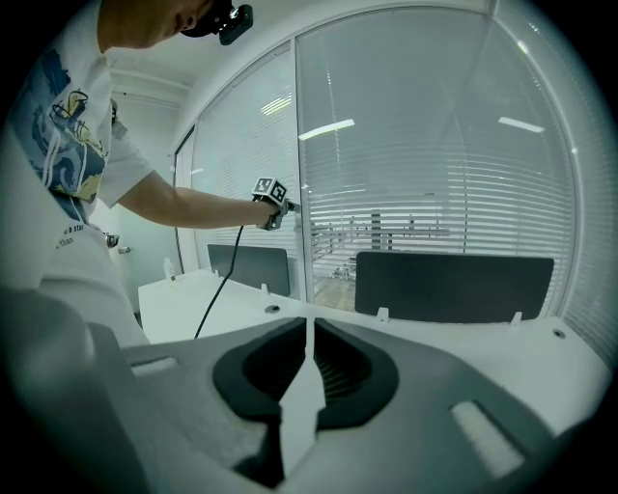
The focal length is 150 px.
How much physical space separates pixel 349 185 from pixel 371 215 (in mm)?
138

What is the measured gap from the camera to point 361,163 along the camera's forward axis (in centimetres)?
47.6

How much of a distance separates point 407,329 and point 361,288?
8.39 inches

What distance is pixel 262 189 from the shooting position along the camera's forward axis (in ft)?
1.34

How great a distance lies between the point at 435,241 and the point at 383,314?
30.1 cm

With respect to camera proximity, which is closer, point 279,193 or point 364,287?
point 279,193

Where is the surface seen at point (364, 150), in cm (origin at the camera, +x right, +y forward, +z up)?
(20.1, 46.3, 34.2)

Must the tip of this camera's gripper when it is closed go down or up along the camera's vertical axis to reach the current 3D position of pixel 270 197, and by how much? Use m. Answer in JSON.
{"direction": "up", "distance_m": 0.190}

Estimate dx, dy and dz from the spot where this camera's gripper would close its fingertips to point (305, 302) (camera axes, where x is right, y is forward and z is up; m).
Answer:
(-0.011, 0.532, -0.213)

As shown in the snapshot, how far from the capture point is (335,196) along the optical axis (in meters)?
0.54

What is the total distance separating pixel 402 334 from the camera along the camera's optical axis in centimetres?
37.5

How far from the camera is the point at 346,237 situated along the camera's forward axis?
1.777 ft

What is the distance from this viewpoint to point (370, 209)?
486 millimetres

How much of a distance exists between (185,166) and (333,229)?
1.96 meters

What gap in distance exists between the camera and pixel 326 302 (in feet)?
1.99

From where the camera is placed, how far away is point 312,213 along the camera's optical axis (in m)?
0.60

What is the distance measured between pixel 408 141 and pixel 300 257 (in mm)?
615

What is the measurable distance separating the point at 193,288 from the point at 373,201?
1105 mm

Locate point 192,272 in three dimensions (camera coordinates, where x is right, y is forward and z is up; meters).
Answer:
(-1.048, 1.093, -0.255)

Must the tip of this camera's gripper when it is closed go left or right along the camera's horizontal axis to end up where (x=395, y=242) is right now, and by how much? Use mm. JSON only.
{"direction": "right", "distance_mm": 300}

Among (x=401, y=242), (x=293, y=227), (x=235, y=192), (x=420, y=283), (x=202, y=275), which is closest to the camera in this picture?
(x=420, y=283)

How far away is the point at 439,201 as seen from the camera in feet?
1.21

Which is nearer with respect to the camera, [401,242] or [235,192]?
[401,242]

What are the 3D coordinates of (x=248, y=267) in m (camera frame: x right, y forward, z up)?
(-0.346, 0.787, -0.134)

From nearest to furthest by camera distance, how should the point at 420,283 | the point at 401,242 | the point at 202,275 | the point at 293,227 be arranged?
1. the point at 420,283
2. the point at 401,242
3. the point at 293,227
4. the point at 202,275

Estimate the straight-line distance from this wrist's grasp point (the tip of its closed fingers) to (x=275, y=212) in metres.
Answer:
0.39

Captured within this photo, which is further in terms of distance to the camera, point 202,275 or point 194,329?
point 202,275
